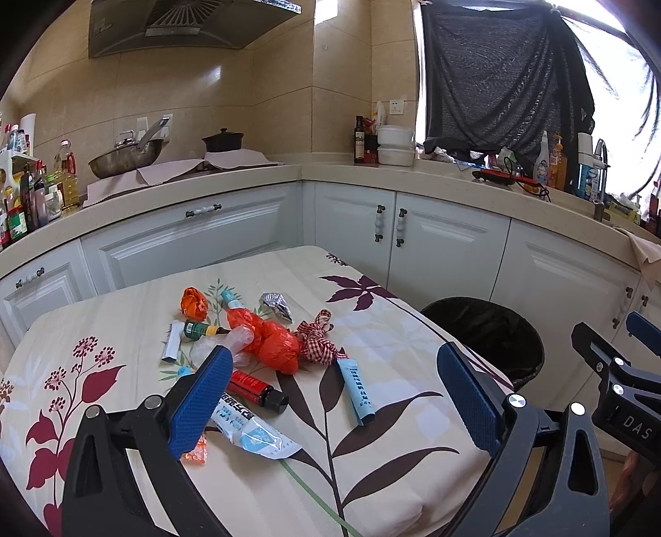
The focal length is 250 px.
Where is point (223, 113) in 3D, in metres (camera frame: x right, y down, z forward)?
(-0.580, -0.857, 1.032)

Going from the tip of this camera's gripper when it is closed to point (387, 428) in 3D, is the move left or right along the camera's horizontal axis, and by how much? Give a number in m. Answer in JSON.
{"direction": "right", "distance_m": 0.048}

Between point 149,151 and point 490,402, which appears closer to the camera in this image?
point 490,402

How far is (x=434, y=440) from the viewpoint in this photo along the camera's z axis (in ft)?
0.589

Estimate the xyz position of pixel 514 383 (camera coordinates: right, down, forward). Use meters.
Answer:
(0.272, 0.160, 0.286)

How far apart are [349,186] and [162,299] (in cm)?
65.1

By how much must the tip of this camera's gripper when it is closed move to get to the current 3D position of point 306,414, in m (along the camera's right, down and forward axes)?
(-0.025, 0.093, 0.081)

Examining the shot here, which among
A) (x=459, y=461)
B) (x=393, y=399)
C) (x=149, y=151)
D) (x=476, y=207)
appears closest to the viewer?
(x=459, y=461)

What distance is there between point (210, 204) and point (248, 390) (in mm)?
648

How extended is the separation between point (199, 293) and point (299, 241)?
2.342ft

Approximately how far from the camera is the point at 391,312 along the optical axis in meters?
0.358

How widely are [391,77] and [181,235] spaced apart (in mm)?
1256

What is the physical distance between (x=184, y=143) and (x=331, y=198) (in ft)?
2.672

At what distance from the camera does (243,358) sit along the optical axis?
25.4 cm

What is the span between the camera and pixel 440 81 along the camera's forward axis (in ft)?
3.039

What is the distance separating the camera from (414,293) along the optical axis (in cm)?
78.4

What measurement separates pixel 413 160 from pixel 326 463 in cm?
124.3

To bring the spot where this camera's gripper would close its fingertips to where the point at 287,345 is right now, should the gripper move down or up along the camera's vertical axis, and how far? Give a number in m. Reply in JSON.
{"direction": "down", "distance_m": 0.032}

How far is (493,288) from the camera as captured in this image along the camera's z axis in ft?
1.963

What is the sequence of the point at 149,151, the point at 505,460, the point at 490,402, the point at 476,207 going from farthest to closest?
the point at 149,151
the point at 476,207
the point at 490,402
the point at 505,460

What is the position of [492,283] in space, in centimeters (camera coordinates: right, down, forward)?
(43.2, 1.6, 59.7)

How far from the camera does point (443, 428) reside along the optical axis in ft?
0.623

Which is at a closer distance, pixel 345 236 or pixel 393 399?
pixel 393 399

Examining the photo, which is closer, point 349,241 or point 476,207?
point 476,207

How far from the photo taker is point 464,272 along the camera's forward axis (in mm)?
645

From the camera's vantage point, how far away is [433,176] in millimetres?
585

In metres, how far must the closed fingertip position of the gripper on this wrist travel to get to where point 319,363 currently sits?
0.154
